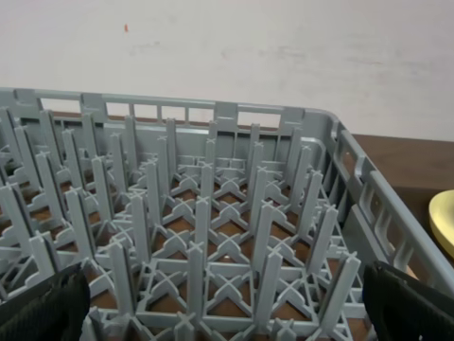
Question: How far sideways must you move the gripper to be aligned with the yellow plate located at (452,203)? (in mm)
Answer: Should be 298 mm to the right.

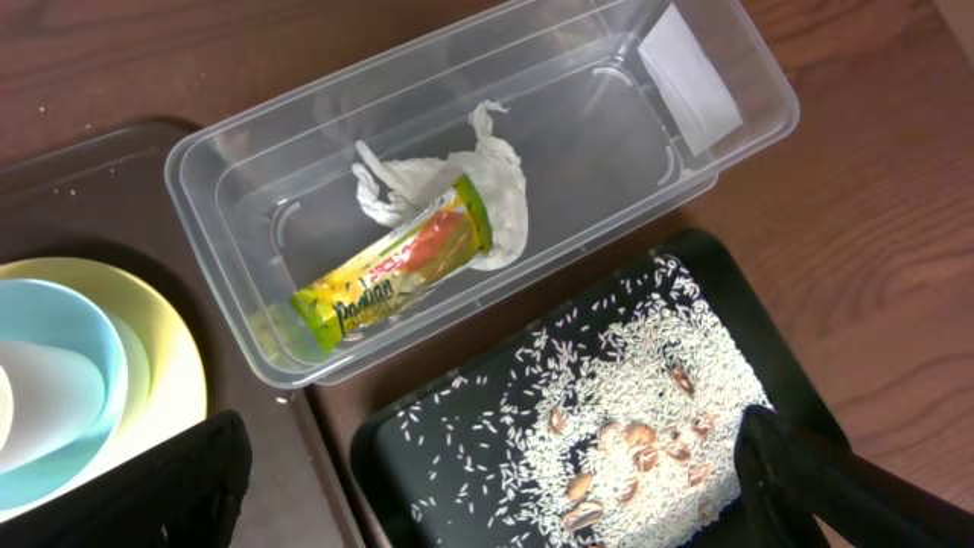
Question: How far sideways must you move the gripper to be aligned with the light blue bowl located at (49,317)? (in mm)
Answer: Should be 237 mm to the left.

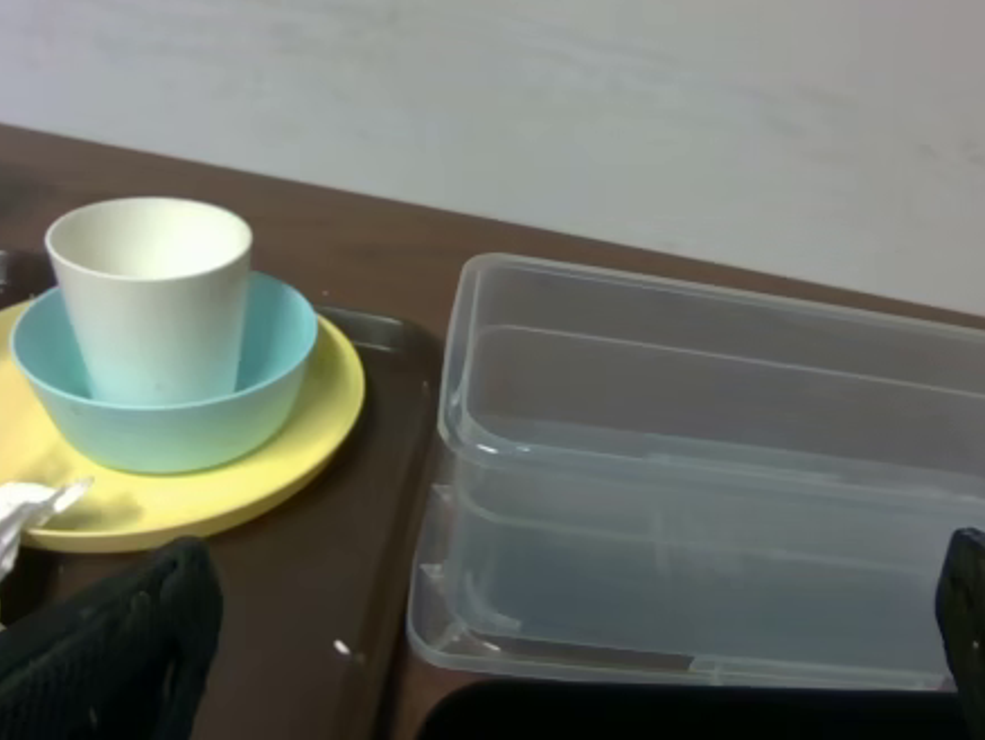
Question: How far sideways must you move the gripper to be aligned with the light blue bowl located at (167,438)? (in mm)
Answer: Should be 159 mm to the left.

